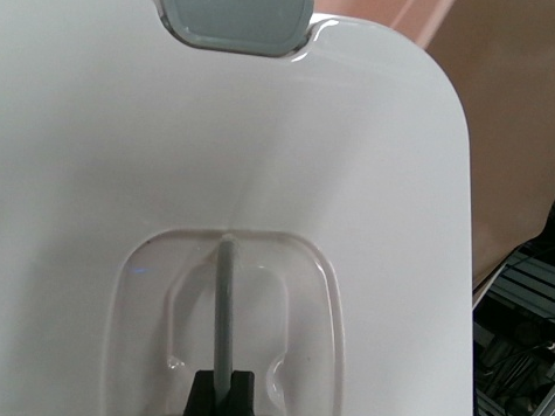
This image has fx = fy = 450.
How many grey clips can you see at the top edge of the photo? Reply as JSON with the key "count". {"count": 1}
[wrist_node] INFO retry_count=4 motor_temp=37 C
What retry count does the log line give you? The log line gives a retry count of 4.
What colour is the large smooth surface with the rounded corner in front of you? White, or very pale grey
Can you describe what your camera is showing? A close view of a smooth white plastic surface with a rounded corner, a grey clip on its top edge and a shallow recess below, with a thin grey rod on a black base in front of it and a brown surface to the right.
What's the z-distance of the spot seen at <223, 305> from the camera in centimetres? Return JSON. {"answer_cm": 16.2}
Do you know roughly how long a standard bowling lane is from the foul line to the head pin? It is about 18.3 metres, or 60 feet, long.
